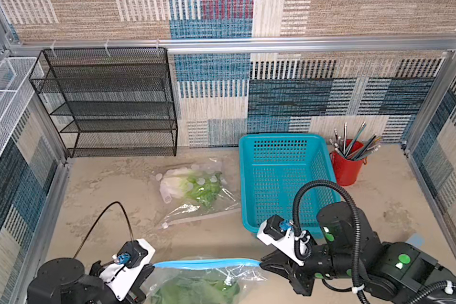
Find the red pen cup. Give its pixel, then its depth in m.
(348, 168), 1.094 m
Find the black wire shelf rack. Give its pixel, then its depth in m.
(126, 93), 1.100 m
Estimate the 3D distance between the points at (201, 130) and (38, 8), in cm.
56.2
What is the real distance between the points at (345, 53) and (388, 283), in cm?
72.0
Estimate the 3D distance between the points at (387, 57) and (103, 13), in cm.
76.8
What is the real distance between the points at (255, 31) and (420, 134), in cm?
66.8
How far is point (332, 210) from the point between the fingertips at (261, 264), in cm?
20.2
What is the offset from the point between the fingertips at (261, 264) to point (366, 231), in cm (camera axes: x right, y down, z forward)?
13.8, -8.6, -16.4
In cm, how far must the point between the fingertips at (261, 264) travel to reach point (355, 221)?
23.7
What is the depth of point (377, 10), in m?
0.91
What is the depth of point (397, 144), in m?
1.26
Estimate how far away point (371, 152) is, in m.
1.02
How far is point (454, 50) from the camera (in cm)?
97.2
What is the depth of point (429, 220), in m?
1.05
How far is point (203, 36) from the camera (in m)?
0.96
